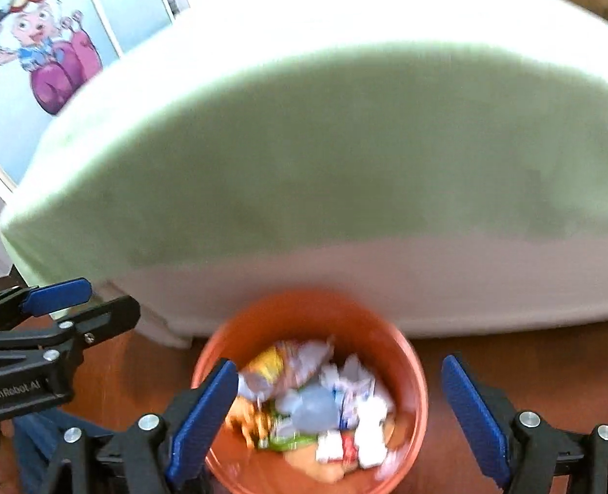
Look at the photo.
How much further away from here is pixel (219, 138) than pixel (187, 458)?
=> About 10.6 cm
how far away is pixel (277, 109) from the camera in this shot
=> About 14.9 cm
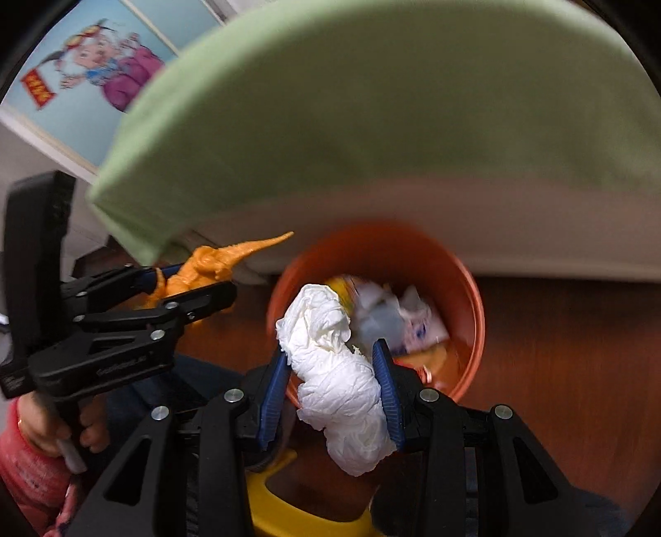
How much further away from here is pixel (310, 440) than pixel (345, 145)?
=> About 32.2 cm
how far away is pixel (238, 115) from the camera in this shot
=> About 14.6 cm
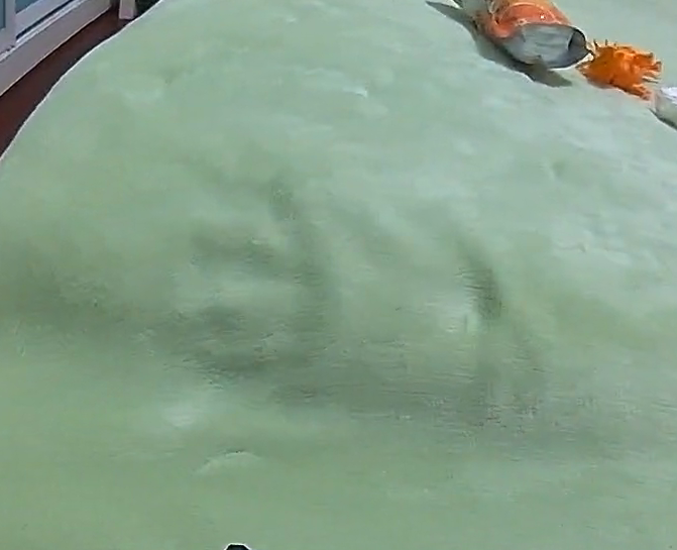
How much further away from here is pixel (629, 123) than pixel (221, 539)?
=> About 20.5 cm
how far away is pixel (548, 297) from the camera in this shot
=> About 20.9 cm
